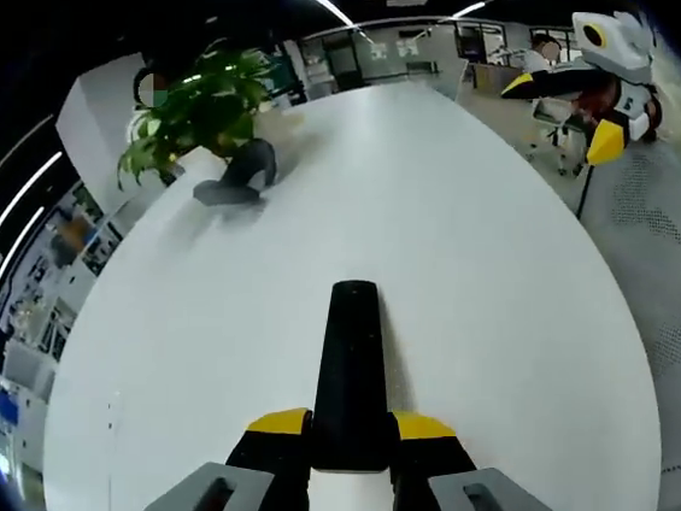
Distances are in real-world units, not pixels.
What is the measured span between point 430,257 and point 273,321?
157 mm

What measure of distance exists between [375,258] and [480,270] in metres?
0.099

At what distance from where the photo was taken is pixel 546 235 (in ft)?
0.657

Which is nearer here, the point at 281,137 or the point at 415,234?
the point at 415,234

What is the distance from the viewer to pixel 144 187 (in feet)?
6.190

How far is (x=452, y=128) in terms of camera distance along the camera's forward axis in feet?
1.460

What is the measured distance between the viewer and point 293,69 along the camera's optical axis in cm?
135.0

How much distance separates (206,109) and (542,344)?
54.2 cm

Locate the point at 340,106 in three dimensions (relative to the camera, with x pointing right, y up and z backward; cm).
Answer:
(-0.6, 56.0, -84.1)

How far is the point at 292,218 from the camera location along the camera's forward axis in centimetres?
33.7

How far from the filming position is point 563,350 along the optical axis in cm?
12.4

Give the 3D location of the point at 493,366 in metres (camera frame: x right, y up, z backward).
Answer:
(0.105, -0.074, -0.139)

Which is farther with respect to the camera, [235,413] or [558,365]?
[235,413]

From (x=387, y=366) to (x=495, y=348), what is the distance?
0.081m

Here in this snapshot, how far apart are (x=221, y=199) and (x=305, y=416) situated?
1.128 ft

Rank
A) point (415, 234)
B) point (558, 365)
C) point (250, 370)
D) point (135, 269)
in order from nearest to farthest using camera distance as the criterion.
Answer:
point (558, 365), point (250, 370), point (415, 234), point (135, 269)

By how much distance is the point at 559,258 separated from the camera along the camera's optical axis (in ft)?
0.581

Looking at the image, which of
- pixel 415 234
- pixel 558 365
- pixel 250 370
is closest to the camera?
pixel 558 365

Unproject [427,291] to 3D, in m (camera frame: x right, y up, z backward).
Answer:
(0.071, -0.029, -0.200)

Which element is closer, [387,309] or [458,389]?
[458,389]

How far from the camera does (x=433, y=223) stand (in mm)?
255

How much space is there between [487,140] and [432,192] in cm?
22.1

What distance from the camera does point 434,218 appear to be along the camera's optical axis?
26.0 centimetres
